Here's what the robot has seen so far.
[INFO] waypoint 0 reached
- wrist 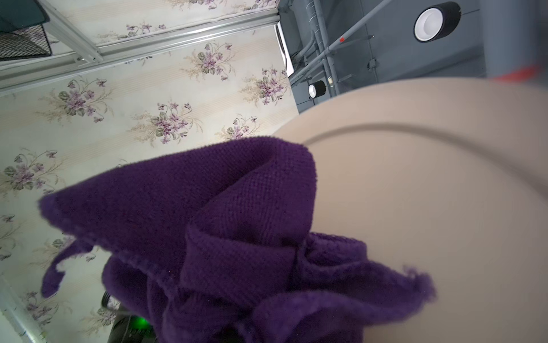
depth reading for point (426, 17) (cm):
115.1
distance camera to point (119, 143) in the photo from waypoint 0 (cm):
57.9
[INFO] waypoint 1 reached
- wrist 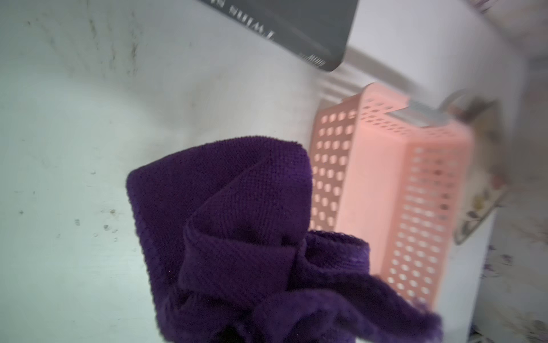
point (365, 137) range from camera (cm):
28.7
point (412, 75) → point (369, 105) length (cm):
18.4
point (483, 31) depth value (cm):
39.5
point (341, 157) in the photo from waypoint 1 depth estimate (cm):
20.3
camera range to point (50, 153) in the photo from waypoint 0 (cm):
53.0
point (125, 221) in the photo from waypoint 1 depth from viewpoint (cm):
19.3
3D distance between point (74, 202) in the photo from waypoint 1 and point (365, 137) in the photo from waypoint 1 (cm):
34.9
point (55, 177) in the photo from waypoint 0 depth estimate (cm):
53.8
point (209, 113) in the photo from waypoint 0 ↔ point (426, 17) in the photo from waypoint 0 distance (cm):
142.3
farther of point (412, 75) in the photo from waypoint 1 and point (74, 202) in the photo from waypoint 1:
point (412, 75) in the photo from waypoint 1
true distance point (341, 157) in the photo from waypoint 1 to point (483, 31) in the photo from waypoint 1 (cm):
48.4
